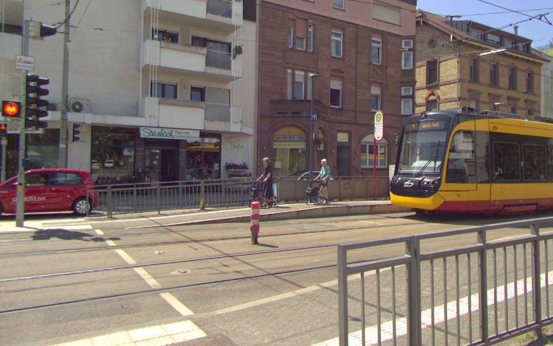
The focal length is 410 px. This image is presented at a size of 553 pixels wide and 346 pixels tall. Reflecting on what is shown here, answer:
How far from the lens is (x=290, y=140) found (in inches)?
1025

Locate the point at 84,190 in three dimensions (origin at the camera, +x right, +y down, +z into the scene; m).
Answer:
(-6.15, 0.54, 13.35)

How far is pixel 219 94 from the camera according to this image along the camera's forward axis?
24.2 meters

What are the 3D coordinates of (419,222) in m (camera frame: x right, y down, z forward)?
(4.03, 1.32, 11.51)

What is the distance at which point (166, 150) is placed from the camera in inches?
1006

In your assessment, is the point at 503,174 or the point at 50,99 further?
the point at 50,99

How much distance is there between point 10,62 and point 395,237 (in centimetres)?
2162

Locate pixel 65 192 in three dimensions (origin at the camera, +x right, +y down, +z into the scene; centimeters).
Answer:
(-661, 57, 1306)

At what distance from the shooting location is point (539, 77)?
139 feet

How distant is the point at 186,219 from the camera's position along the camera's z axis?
11043mm

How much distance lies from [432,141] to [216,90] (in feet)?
44.6

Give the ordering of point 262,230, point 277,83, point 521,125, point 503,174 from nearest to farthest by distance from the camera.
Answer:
point 262,230 < point 521,125 < point 503,174 < point 277,83

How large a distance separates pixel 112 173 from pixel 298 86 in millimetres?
13980

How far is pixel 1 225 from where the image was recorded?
9.58 metres

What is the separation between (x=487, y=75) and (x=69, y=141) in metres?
35.1

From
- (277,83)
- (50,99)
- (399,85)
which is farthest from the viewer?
(399,85)

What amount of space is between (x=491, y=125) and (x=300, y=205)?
21.9ft

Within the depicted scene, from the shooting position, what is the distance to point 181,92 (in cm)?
2301

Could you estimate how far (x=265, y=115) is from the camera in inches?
1015

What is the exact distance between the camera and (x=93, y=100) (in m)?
20.7

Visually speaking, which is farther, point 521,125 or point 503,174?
point 503,174

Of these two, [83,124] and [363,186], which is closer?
[363,186]

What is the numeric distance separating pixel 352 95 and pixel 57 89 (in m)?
18.7
